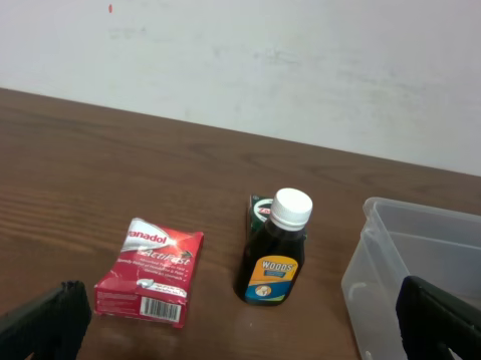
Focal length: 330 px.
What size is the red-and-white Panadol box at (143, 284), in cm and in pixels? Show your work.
True span ~ 7.9 cm
Opposite edges: (137, 317), (156, 226)
Apparent span = sqrt((156 - 137)**2 + (317 - 226)**2) = 93 px
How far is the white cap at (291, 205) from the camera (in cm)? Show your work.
True span ~ 3.2 cm
Opposite edges: (284, 229), (297, 190)
Apparent span = sqrt((297 - 284)**2 + (229 - 190)**2) = 41 px
Distance = focal length * true span / apparent span = 330 * 3.2 / 41 = 25.8 cm
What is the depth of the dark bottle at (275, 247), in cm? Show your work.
True span ~ 4.6 cm
Opposite edges: (252, 236), (303, 260)
Apparent span = sqrt((303 - 252)**2 + (260 - 236)**2) = 56 px
Distance = focal length * true span / apparent span = 330 * 4.6 / 56 = 27.1 cm
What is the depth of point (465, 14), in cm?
49.7
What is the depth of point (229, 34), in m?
0.517
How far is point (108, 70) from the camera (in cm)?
55.2
